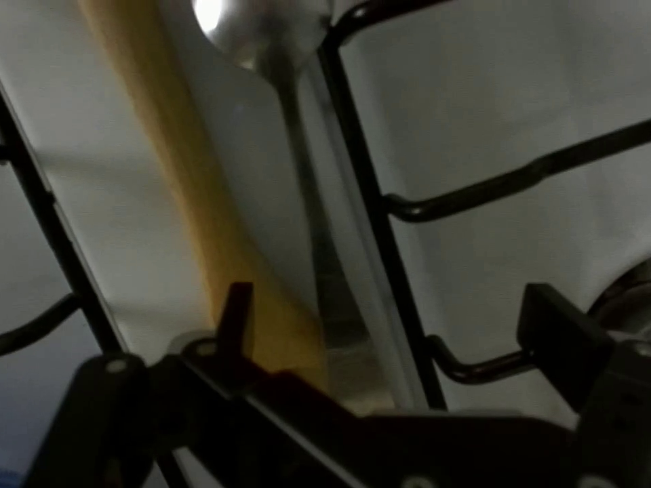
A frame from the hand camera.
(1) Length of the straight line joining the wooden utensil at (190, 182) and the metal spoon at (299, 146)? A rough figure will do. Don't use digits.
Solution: Forty millimetres
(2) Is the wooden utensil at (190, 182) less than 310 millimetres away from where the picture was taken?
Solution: Yes
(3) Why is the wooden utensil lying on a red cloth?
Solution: It isn't on a red cloth; it's lying on a smooth white surface.
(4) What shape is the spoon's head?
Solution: The spoon's head is rounded.
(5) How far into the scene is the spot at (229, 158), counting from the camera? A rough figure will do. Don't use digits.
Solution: One hundred seventy millimetres
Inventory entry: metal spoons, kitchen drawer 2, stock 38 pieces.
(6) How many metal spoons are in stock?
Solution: The inventory lists 38 pieces.
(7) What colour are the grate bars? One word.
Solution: Black
